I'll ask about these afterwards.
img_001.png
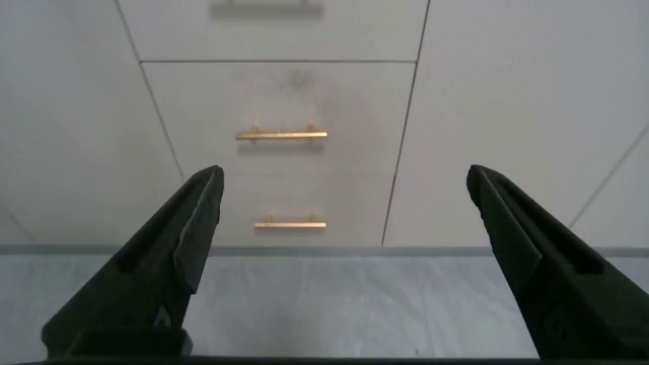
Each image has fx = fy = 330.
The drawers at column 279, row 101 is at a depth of 53.8 cm.
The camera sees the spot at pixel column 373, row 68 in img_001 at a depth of 49.9 cm.
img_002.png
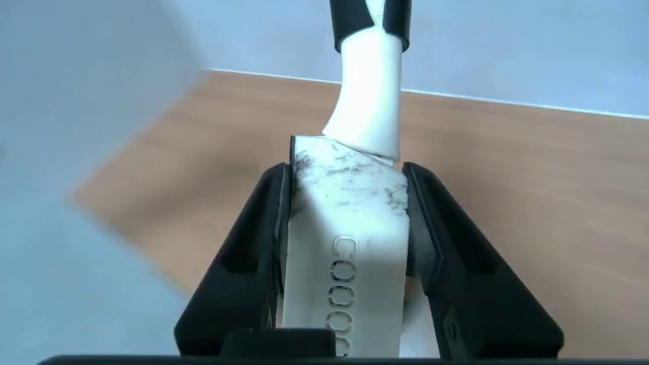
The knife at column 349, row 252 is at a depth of 12.9 cm.
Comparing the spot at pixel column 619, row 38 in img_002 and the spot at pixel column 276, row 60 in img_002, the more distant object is the spot at pixel column 276, row 60 in img_002.
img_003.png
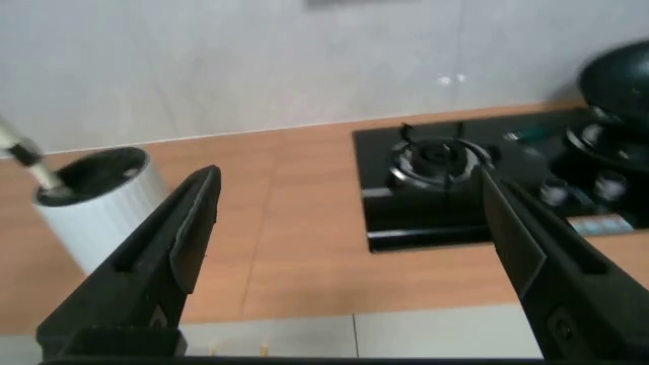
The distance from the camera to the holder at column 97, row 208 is 40.0 cm.
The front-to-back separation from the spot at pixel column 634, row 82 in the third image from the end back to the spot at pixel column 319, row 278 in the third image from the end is 29.4 cm.
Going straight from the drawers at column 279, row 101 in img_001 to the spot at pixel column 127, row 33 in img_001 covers 22.9 cm.
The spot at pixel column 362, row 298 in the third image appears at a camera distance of 45.0 cm.
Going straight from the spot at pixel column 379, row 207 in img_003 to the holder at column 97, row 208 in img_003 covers 40.8 cm.
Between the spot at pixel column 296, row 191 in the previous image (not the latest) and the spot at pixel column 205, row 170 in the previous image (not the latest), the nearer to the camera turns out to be the spot at pixel column 296, row 191 in the previous image (not the latest).
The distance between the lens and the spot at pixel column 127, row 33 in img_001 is 45.0 cm.
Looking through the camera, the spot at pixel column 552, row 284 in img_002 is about 40.9 cm away.
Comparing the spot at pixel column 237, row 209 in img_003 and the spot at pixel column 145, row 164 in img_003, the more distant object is the spot at pixel column 237, row 209 in img_003.
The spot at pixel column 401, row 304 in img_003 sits 43.7 cm from the camera.
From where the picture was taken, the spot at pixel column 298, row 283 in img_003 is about 47.6 cm away.
